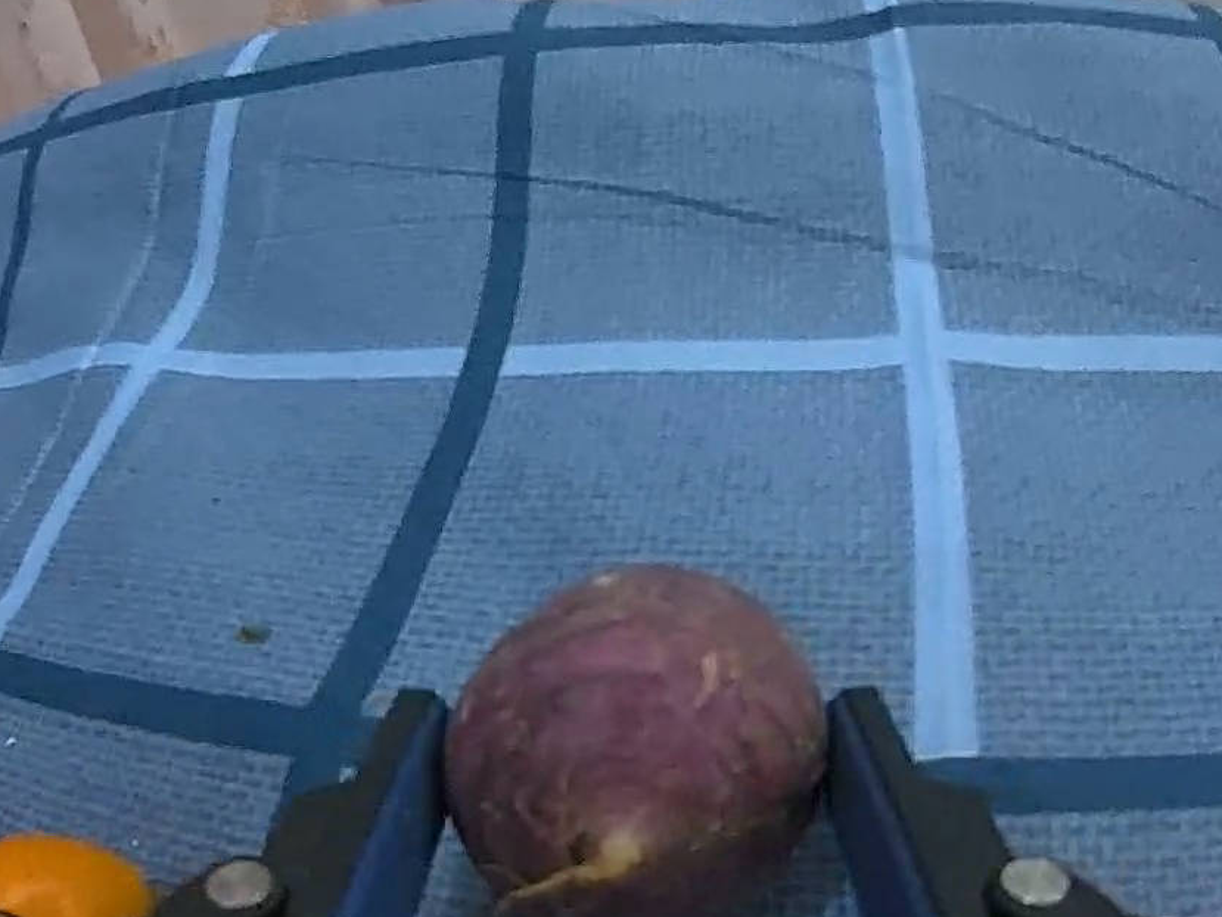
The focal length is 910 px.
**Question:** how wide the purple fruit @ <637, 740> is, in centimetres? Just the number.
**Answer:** 4.6

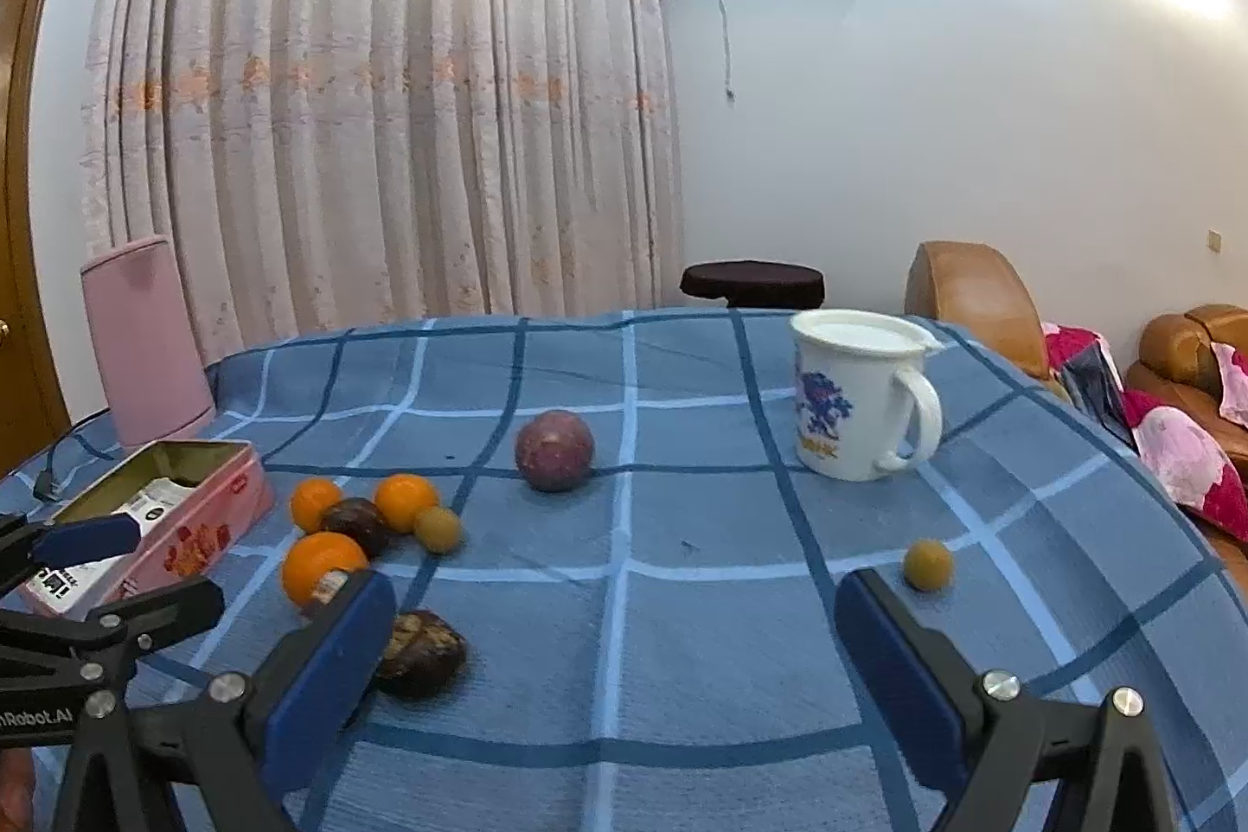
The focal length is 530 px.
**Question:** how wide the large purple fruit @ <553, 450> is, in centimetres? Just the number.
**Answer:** 4.8

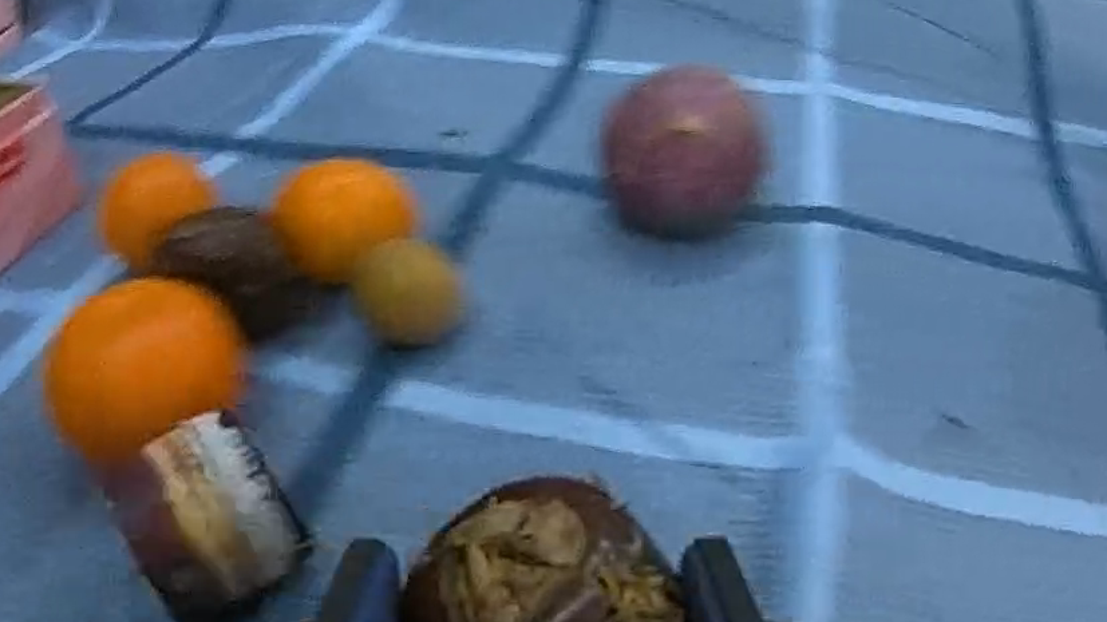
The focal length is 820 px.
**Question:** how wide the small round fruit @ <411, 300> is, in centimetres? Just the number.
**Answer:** 2.5

